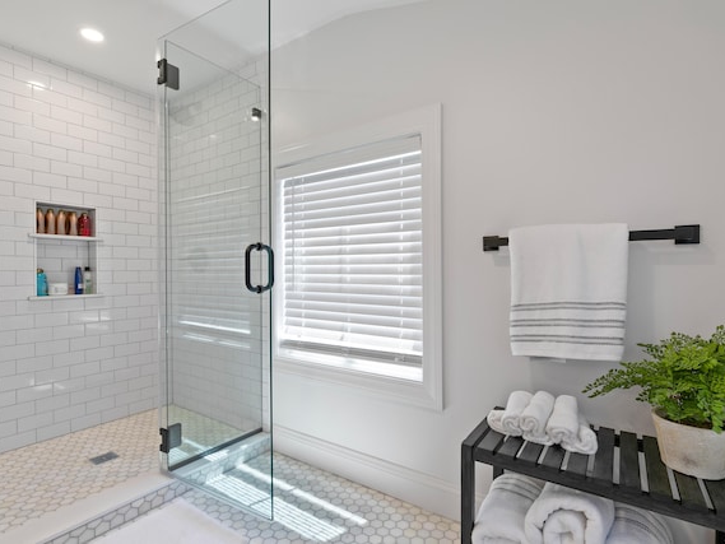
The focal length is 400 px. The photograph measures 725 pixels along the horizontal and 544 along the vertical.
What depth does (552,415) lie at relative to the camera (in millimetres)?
1344

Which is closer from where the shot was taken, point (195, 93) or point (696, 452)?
point (696, 452)

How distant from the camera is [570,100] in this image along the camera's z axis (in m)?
1.53

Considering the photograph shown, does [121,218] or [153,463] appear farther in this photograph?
[121,218]

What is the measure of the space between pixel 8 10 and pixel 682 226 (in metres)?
3.31

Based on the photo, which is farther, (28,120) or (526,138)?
(28,120)

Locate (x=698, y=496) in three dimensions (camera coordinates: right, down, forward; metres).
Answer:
(0.89, 0.59, 1.05)

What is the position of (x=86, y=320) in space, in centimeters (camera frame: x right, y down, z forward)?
(-197, 35, 282)

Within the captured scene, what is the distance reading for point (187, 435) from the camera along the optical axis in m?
2.09

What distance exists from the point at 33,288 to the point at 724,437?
11.3 feet

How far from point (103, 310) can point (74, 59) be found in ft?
5.65

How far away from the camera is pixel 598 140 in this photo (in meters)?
1.48

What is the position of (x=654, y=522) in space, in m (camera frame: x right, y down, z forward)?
(0.91, 0.78, 1.24)

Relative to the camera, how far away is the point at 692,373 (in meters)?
1.11

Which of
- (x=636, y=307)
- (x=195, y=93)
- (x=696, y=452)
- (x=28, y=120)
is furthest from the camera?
(x=28, y=120)

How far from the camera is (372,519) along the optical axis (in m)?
1.80

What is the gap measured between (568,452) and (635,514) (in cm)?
25

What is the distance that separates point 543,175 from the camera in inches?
62.4

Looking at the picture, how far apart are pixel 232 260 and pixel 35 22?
1.83 meters

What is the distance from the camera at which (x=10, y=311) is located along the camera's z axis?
2.46m

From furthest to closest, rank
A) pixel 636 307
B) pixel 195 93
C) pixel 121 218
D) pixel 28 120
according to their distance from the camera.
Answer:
pixel 121 218, pixel 28 120, pixel 195 93, pixel 636 307

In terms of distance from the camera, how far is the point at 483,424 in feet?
4.93

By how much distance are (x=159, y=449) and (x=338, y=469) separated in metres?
1.01
